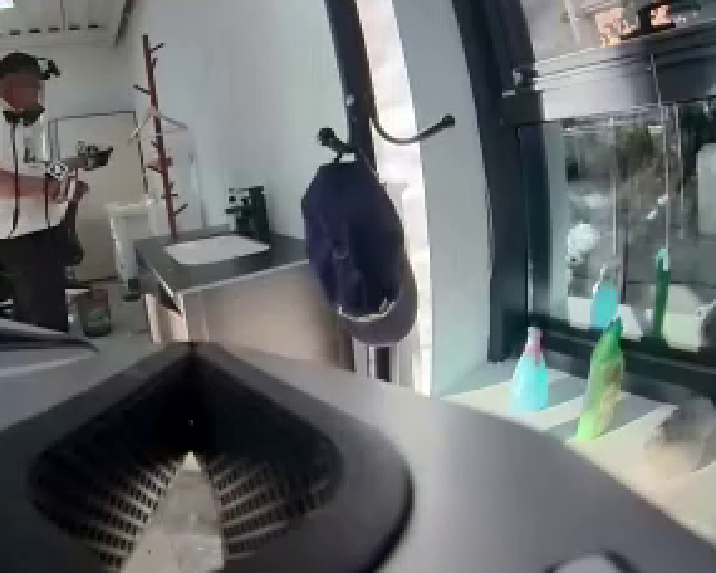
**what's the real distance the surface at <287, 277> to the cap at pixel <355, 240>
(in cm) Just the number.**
52.9

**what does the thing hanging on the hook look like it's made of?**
It looks like it's made of fabric.

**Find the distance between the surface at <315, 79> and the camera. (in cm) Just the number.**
91.2

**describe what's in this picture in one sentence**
A dark blue cap hangs from a wall hook near a sink counter, with a blue and a green bottle on the sill by a window at right and a person holding some equipment standing at left.

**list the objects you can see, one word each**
hat, hooks, sink, faucet, bottles, window, person, rack, counter

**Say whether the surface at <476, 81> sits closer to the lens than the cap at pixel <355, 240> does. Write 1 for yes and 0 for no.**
0

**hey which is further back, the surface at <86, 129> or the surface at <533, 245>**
surface at <86, 129>

